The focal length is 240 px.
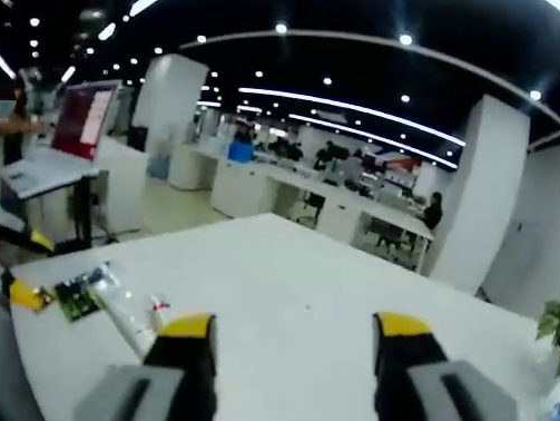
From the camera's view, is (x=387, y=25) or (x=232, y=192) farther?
(x=232, y=192)

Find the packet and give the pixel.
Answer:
(78, 294)

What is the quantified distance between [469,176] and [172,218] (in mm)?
3396

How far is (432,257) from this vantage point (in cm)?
226.4

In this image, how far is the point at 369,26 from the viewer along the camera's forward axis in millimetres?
1924

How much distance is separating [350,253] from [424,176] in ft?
14.932

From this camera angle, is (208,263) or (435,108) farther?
(435,108)

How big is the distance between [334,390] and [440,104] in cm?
438.5

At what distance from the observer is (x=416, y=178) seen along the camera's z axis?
14.252 ft

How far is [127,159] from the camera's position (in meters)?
1.709

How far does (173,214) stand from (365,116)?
4513 millimetres

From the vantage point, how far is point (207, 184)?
4017 millimetres

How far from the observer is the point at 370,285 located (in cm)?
70.8

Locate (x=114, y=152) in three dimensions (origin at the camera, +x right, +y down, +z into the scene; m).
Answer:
(-1.519, -0.529, 1.683)

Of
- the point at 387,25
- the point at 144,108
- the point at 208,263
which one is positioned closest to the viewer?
the point at 208,263

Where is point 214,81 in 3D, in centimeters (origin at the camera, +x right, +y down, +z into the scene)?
(-173.9, -330.4, 519.7)

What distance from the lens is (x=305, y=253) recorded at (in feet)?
2.779

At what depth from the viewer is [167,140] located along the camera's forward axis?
4005 mm
